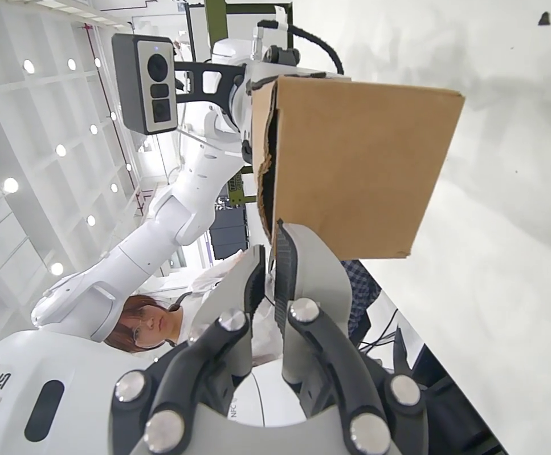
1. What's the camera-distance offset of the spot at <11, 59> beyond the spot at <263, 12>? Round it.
Approx. 2.9 metres.
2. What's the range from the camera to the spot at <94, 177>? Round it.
Approx. 5.3 metres.
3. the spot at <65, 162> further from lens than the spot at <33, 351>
Yes.
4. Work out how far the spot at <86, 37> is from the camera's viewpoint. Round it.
Approx. 5.4 metres.
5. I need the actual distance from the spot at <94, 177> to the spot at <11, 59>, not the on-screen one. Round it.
Approx. 2.2 metres.
